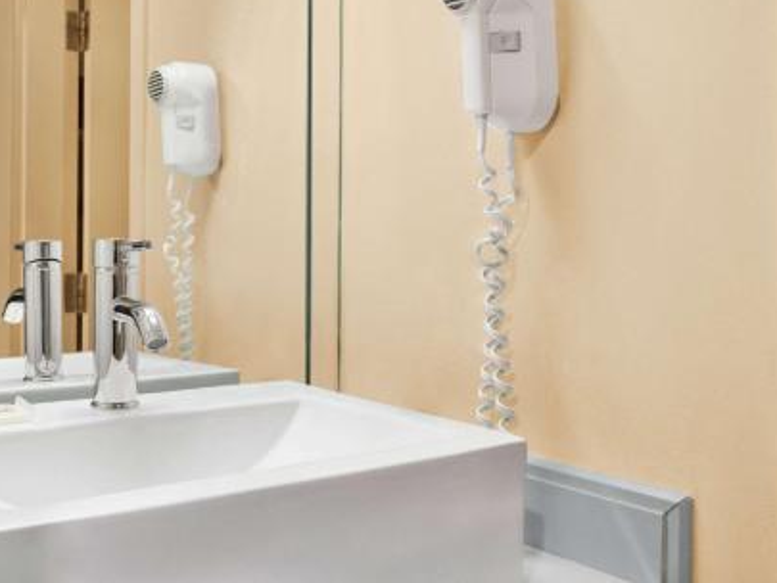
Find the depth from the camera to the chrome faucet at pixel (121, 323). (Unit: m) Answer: 1.40
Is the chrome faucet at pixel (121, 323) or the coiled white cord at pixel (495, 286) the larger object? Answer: coiled white cord
